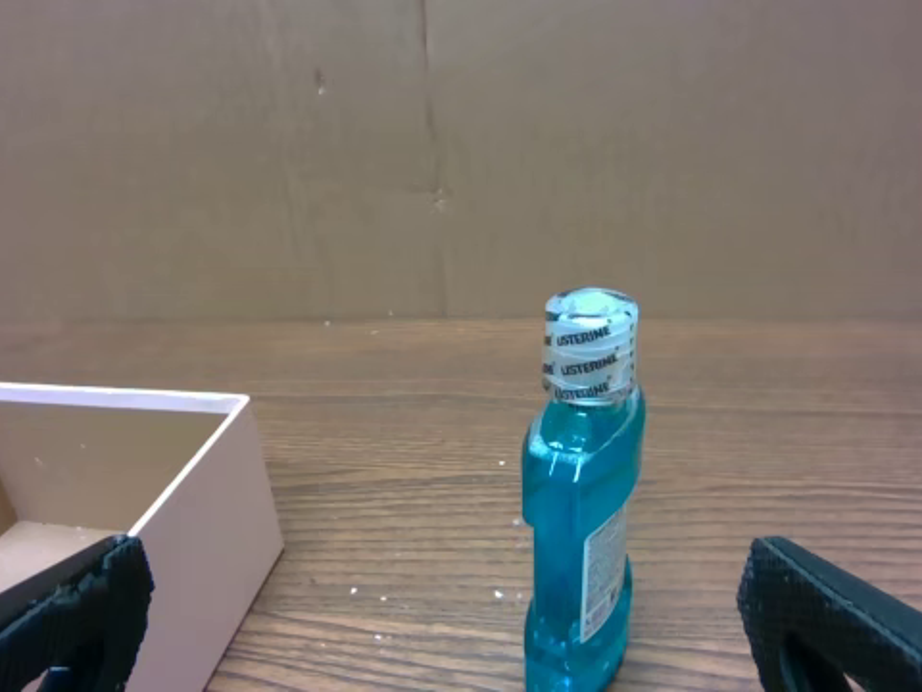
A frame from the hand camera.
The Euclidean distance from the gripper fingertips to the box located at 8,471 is 15.1 inches.
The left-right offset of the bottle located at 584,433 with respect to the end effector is 1.9 inches to the right.
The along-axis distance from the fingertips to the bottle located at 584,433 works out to 4.1 inches.
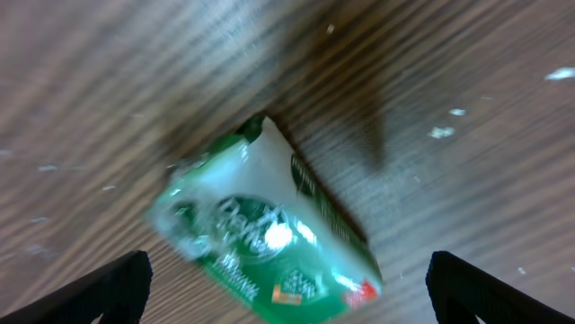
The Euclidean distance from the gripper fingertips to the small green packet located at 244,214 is 0.9 inches.
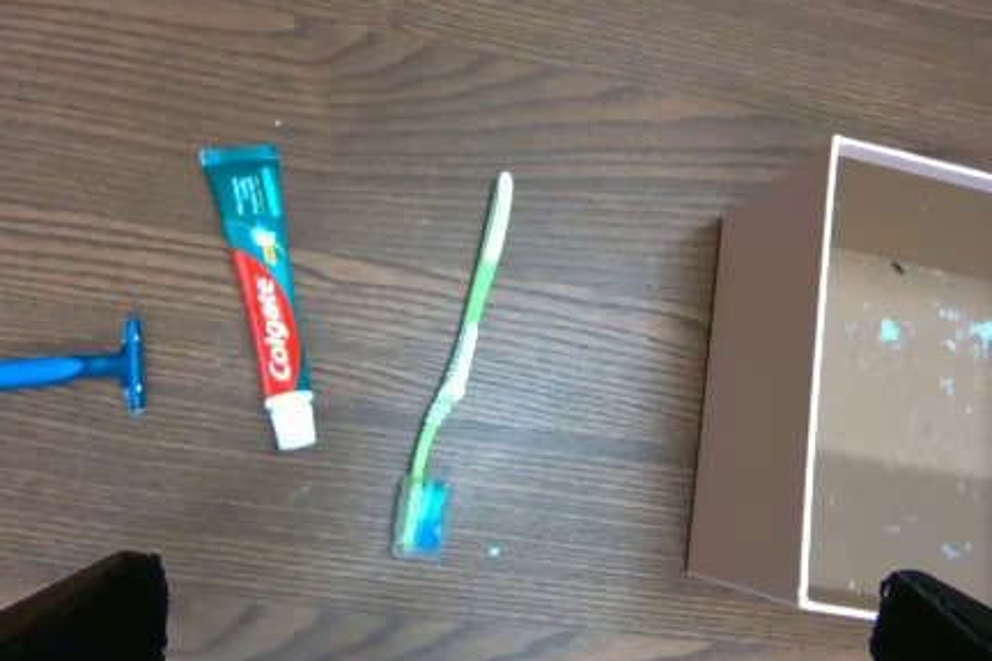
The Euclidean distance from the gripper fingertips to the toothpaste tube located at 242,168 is 12.0 inches.
